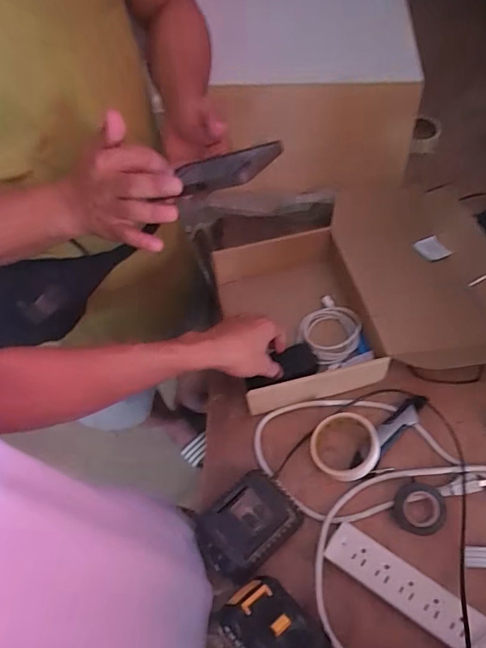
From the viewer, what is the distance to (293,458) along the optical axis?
1.942 feet

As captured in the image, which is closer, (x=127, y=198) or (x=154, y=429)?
(x=127, y=198)

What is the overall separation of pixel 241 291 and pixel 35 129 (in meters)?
0.366

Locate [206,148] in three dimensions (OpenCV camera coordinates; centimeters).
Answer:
(-4.3, -22.1, 62.2)

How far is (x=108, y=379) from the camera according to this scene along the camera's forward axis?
483mm

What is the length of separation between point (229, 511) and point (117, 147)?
16.71 inches

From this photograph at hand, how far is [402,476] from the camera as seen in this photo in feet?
1.828

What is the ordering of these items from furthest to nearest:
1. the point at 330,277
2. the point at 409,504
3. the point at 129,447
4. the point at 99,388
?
the point at 129,447 → the point at 330,277 → the point at 409,504 → the point at 99,388

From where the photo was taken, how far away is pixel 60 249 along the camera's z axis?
660mm

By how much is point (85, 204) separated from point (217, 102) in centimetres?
35.3

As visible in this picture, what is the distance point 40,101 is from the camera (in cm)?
61.1

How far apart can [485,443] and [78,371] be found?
0.529 m

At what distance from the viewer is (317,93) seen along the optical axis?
2.397 ft

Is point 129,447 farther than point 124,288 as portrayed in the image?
Yes

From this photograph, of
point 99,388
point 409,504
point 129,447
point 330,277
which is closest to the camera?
point 99,388

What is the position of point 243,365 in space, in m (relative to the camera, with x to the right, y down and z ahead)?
(0.004, 0.056, 0.567)

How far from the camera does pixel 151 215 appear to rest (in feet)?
1.596

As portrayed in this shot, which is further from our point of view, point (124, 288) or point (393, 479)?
point (124, 288)

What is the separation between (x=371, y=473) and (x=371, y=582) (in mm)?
134

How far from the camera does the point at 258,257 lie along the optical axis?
774mm

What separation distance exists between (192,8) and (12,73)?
28.1 cm

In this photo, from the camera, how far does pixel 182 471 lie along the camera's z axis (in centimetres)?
145.1

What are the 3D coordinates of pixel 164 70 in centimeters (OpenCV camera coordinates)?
(-12.0, -40.3, 80.5)
